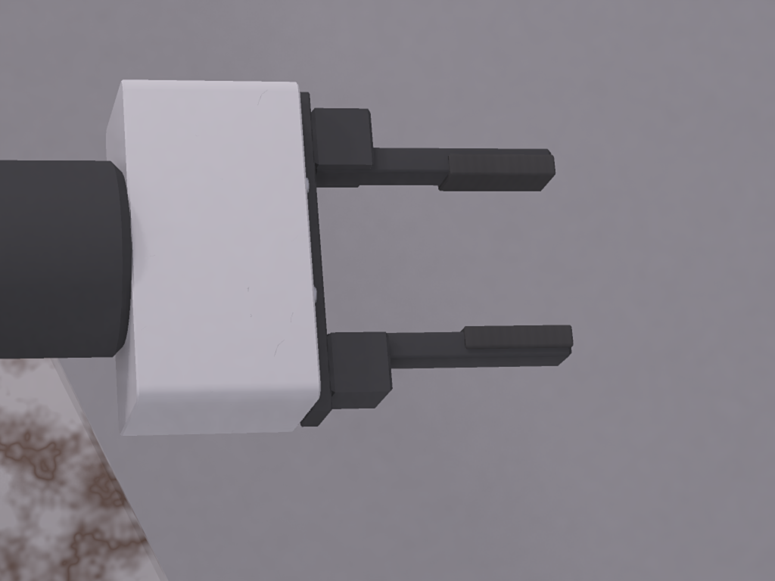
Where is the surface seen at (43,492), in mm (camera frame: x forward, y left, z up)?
(803, 123, -72)

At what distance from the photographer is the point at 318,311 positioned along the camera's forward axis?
2.188ft

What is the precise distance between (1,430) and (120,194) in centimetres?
19.2

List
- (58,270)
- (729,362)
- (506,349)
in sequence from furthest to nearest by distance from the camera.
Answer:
(729,362) > (506,349) > (58,270)

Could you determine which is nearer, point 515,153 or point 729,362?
point 515,153

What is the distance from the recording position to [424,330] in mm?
1629

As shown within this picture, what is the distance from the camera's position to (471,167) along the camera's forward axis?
694 mm

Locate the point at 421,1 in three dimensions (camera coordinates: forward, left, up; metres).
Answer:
(1.702, -0.026, 0.219)

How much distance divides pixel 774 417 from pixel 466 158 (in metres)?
0.958

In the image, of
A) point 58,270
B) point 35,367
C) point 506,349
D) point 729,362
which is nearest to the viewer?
point 58,270

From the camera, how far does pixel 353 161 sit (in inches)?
26.90

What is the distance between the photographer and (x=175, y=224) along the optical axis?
650mm

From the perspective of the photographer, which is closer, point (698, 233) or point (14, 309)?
point (14, 309)

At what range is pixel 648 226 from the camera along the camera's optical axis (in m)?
1.650

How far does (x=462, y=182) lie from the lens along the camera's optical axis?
700 millimetres

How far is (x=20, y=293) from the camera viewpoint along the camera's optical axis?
0.634 m

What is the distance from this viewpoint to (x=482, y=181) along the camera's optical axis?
0.700 m

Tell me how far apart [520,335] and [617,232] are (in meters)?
0.978

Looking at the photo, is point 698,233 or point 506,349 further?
point 698,233

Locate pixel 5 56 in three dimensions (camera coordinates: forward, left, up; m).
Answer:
(1.693, 0.288, 0.177)

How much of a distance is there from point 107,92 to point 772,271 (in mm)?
511

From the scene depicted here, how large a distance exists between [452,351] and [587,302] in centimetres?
96.6

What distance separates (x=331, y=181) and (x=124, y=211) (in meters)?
0.077
